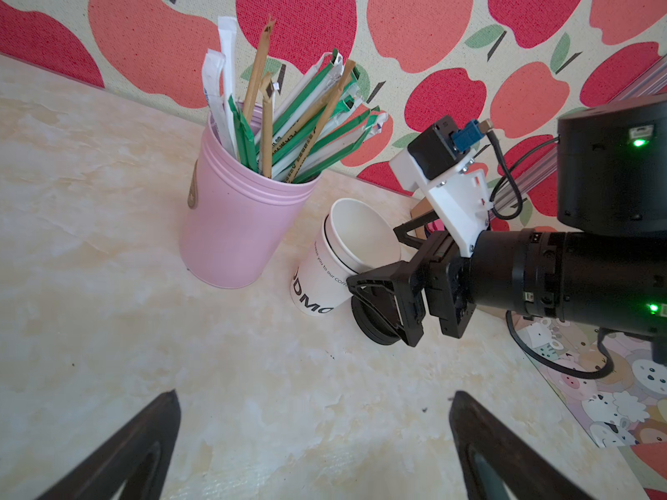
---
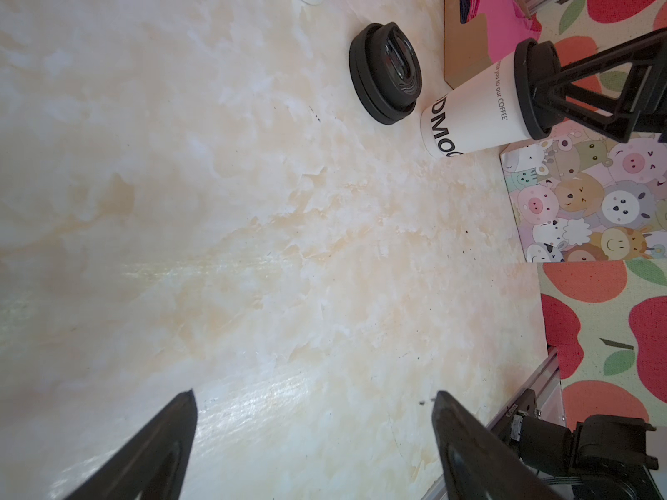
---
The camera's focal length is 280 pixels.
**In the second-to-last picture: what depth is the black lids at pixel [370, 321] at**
The black lids at pixel [370, 321] appears at a camera distance of 37.9 centimetres.

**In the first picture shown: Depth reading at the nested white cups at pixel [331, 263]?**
From where the picture was taken, the nested white cups at pixel [331, 263] is about 28.3 centimetres away.

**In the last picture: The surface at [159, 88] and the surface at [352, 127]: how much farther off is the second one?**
Taking the surface at [159, 88] as the reference, the surface at [352, 127] is farther away by 11.2 centimetres.

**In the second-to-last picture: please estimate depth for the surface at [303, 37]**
The surface at [303, 37] has a depth from the camera of 42.9 centimetres.

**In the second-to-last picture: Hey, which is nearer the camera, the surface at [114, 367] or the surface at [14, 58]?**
Of the surface at [114, 367] and the surface at [14, 58], the camera is closer to the surface at [114, 367].

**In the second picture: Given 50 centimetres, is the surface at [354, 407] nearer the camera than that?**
Yes.

